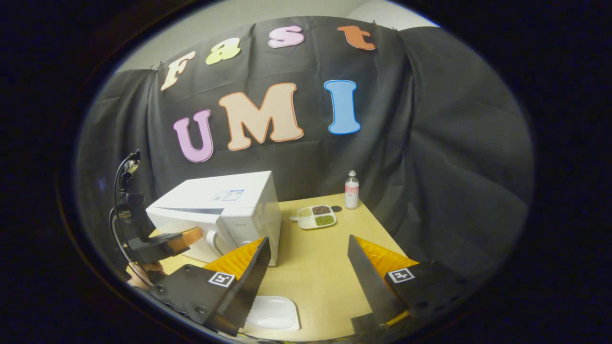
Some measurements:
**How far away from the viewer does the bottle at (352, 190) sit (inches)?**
~24.2 inches

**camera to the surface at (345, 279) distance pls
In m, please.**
~0.314 meters

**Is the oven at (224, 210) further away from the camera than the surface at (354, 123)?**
nope

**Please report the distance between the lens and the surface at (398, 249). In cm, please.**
~36.7 centimeters

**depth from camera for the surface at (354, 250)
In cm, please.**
~12.0 centimeters

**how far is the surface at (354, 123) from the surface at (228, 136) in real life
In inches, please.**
~23.6 inches

